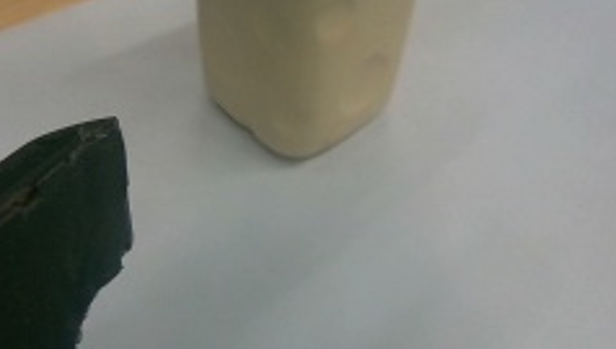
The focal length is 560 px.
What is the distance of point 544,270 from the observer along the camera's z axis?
25.5 cm

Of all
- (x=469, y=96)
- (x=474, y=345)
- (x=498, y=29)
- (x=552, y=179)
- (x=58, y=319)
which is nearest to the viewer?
(x=58, y=319)

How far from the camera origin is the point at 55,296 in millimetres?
74

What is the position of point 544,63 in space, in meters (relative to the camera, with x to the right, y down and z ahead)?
(0.154, -0.072, 0.349)

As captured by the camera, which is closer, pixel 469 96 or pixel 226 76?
pixel 226 76

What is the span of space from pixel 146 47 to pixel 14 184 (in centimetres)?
27.6

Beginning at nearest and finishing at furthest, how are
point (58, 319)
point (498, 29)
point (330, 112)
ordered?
1. point (58, 319)
2. point (330, 112)
3. point (498, 29)

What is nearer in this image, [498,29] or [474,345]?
[474,345]

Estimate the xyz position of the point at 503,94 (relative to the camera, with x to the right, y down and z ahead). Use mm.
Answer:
(118, -48, 328)

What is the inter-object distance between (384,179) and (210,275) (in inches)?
3.76

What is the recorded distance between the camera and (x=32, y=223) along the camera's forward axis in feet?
0.227

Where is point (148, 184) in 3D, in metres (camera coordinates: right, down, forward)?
(-0.073, 0.004, 0.269)

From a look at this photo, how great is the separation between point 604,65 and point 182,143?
27.3cm

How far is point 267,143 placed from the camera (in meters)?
0.278

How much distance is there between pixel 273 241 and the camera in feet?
0.837

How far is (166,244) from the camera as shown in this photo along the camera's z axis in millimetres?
250

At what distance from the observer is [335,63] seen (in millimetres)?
234

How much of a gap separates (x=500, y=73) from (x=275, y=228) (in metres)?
0.180

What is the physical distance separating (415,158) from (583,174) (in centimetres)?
9.3

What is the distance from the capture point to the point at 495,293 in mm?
246

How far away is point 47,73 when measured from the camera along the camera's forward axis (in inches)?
12.20

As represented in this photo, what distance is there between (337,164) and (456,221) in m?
0.065

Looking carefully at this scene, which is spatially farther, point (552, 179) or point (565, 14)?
point (565, 14)
